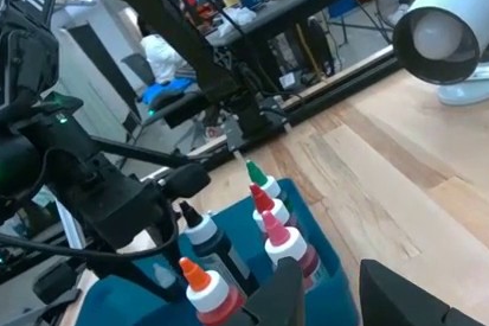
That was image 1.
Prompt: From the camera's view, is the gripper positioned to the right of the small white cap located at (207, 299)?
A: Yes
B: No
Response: A

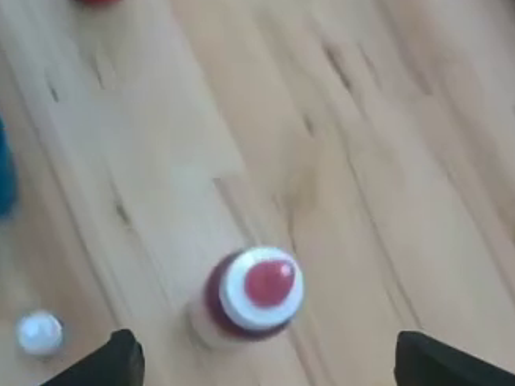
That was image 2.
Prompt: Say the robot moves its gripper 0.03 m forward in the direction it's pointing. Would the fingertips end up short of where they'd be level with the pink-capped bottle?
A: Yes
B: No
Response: A

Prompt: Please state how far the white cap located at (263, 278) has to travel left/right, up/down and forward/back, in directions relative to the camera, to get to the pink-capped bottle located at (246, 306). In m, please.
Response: 0.006 m to the left, 0.009 m down, 0.000 m forward

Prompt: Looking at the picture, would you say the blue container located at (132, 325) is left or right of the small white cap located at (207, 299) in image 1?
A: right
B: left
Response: B

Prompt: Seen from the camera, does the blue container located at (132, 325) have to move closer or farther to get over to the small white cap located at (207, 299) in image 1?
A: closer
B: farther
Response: A

